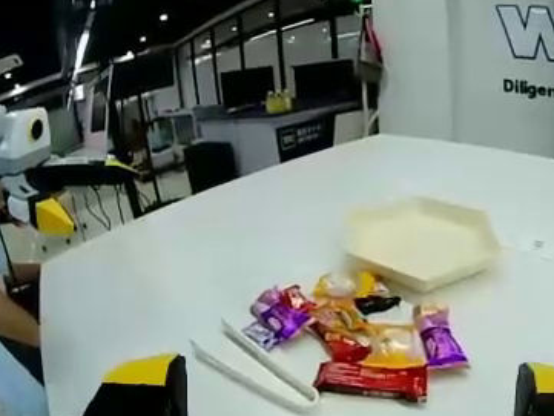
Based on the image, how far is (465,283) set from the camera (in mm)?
326

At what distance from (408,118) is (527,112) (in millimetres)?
993

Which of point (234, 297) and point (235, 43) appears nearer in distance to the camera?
point (234, 297)

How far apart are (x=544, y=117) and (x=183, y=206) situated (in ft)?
8.191

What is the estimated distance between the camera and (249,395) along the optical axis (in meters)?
0.249

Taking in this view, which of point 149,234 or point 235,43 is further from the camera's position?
point 235,43

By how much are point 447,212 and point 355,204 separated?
0.183m

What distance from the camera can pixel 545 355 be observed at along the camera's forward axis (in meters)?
0.198

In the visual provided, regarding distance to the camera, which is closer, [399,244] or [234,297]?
[234,297]

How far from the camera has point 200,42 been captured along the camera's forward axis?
17.887 ft

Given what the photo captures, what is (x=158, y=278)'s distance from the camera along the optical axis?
0.453 meters

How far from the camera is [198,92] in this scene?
18.497 ft

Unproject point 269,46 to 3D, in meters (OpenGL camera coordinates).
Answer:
(-0.195, 2.357, -4.362)

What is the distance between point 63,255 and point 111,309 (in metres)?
0.309

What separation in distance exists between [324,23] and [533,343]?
4.101 m

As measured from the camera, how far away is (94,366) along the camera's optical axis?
0.973 feet

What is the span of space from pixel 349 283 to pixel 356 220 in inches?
5.59

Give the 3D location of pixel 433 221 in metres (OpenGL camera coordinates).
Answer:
(0.239, -0.021, -0.456)

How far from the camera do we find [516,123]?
6.397 feet

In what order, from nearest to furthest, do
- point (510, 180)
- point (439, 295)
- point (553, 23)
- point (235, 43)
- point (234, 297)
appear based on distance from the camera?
point (439, 295), point (234, 297), point (510, 180), point (553, 23), point (235, 43)

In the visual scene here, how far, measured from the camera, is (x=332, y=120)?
98.68 inches

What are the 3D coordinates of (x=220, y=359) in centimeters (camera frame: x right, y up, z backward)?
(-6.0, -14.5, -28.8)

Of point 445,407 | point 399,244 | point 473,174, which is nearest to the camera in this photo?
point 445,407
